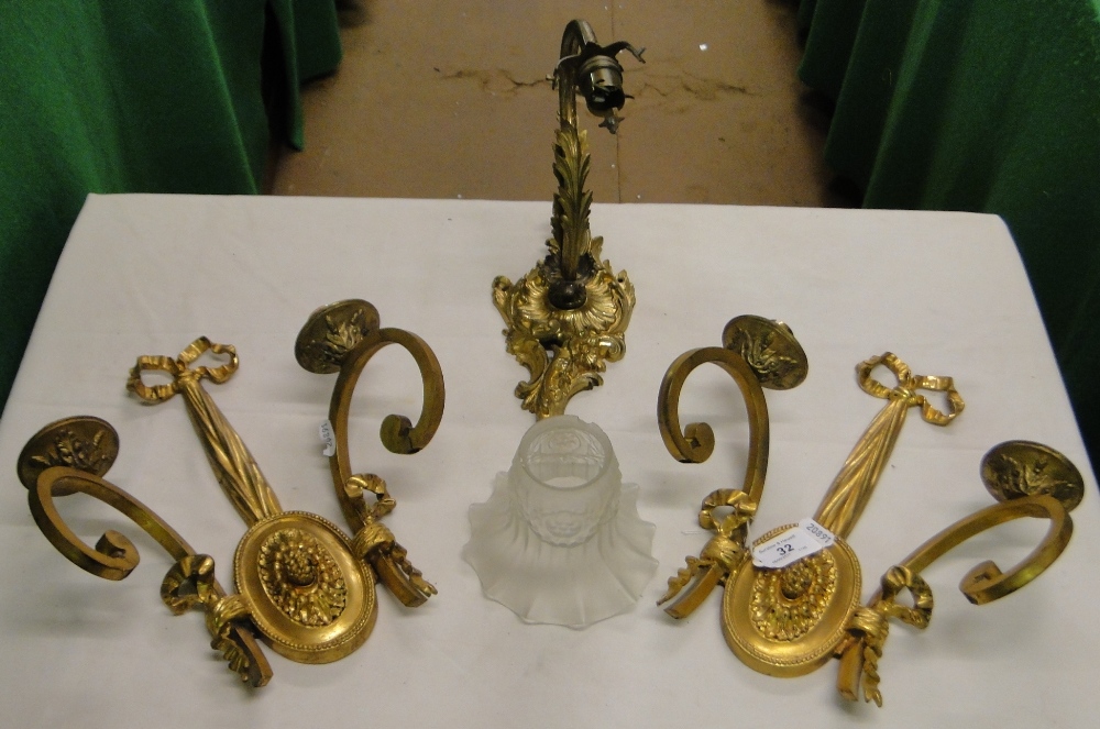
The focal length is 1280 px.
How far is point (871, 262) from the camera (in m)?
1.02
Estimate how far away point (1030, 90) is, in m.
1.07
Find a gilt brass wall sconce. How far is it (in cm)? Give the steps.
Location: (816, 554)
Opposite edges: (671, 581), (1080, 485)
Apparent size = sqrt((1080 - 671)**2 + (581 - 485)**2) = 420 px
Actual size ~ 26.8 cm
Depth = focal length * actual size / apparent size = 1280 * 26.8 / 420 = 81.7 cm
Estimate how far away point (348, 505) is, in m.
0.86
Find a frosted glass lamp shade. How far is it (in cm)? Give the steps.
Location: (562, 530)
Opposite edges: (558, 416), (567, 625)
Apparent size = sqrt((567 - 558)**2 + (625 - 416)**2) = 209 px
Actual size ~ 13.6 cm
Depth = focal length * actual size / apparent size = 1280 * 13.6 / 209 = 83.3 cm
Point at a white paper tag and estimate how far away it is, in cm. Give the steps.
Location: (792, 545)
Opposite edges: (752, 561), (829, 531)
Apparent size = sqrt((829 - 752)**2 + (561 - 531)**2) = 83 px
Actual size ~ 5.2 cm
Depth = focal length * actual size / apparent size = 1280 * 5.2 / 83 = 80.2 cm
